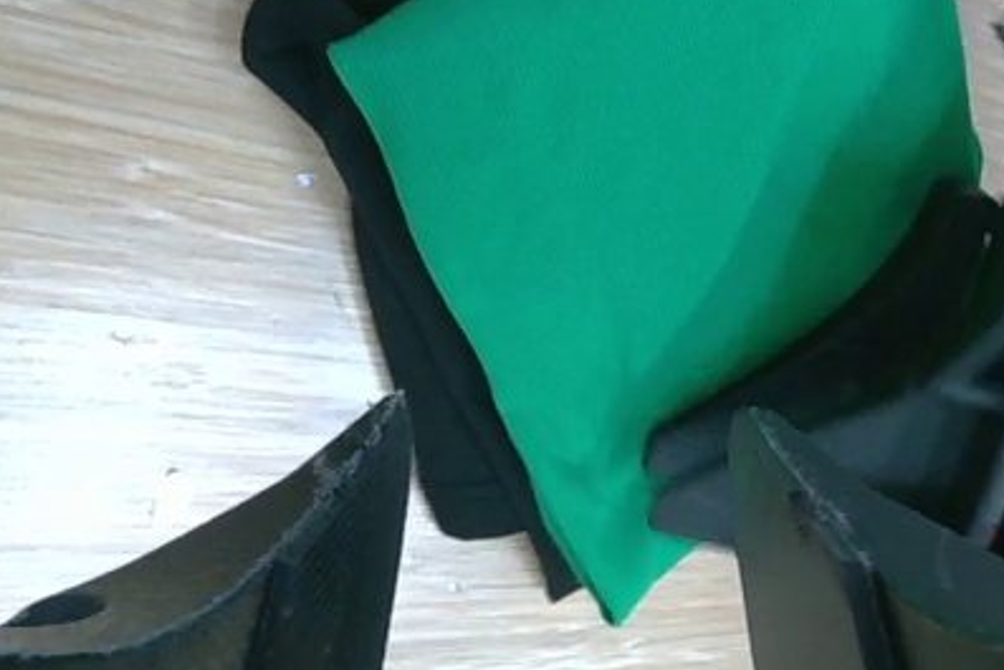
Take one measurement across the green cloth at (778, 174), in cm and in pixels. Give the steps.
Real size ≈ 15.1 cm
Edges: (461, 323), (965, 87)
Apparent size = √((965 − 461)² + (323 − 87)²) = 557 px
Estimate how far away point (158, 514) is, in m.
0.255
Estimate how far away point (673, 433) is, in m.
0.269
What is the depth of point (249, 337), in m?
0.256
